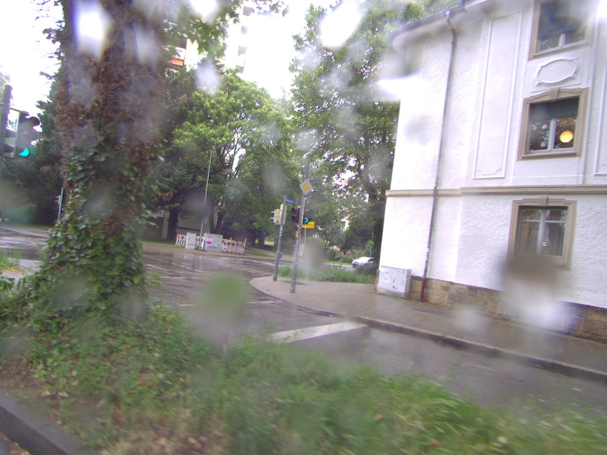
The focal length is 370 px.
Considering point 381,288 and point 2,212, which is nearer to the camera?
point 2,212

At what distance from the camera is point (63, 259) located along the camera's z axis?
3716 millimetres

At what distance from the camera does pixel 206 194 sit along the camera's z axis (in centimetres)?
3270

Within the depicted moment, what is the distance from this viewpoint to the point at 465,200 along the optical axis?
493 inches

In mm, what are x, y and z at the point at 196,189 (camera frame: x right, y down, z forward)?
(-9466, -3266, 32763)

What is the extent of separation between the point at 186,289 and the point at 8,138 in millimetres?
5196

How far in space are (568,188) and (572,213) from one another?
0.67 meters

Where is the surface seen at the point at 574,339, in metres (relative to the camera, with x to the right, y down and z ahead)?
(6.91, 2.76, 9.83)

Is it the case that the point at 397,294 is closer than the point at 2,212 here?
No

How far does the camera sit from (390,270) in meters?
14.0

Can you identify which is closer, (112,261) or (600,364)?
(112,261)

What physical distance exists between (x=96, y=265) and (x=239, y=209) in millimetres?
30987

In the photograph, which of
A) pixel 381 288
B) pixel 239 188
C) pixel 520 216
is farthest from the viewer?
pixel 239 188

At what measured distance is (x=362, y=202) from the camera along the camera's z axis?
70.8 ft

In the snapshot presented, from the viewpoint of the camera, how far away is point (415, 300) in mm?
13472

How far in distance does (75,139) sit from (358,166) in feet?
78.4

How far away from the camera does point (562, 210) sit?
10853mm

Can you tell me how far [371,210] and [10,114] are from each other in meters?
19.7

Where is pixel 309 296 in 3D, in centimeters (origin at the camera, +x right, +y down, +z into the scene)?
(16, 218, 1228)

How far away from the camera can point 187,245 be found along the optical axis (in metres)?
31.1

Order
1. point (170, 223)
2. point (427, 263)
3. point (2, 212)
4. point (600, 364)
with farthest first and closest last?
point (170, 223) > point (427, 263) > point (600, 364) > point (2, 212)

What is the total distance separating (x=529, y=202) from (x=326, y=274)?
30.0 ft

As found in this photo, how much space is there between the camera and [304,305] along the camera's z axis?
426 inches
